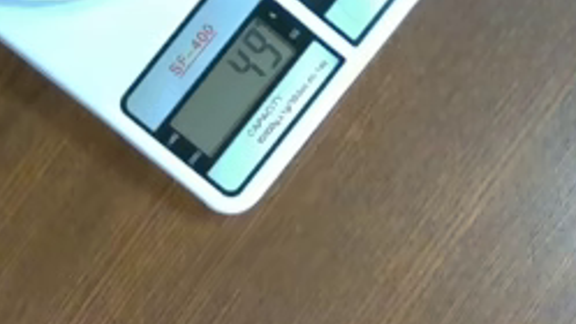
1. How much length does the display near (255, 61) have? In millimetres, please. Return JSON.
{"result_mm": 51}
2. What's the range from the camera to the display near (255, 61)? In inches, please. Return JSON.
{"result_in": 11.0}
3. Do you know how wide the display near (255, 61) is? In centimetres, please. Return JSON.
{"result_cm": 2.1}
